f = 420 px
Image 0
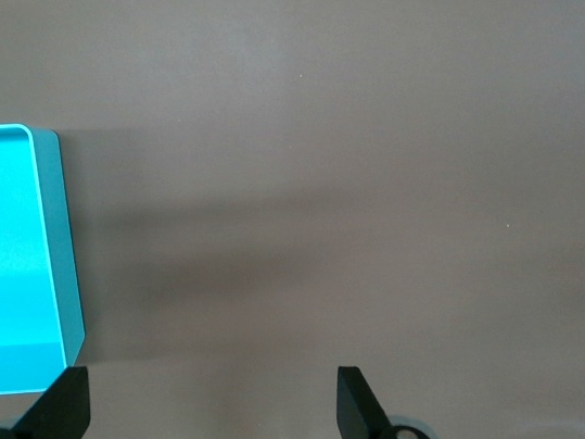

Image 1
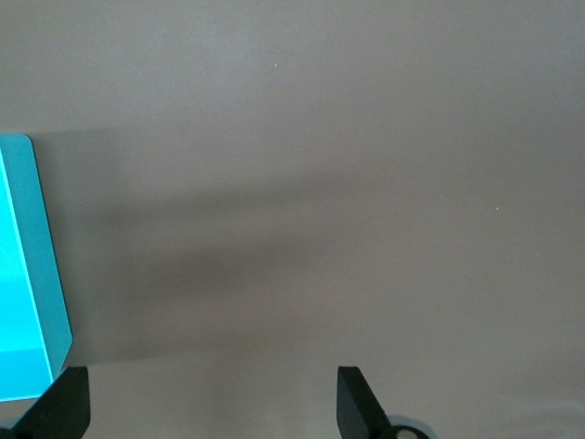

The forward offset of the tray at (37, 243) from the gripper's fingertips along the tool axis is 349 millimetres.
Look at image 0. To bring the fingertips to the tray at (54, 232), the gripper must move 214 millimetres left, 10 millimetres up and 339 millimetres forward.
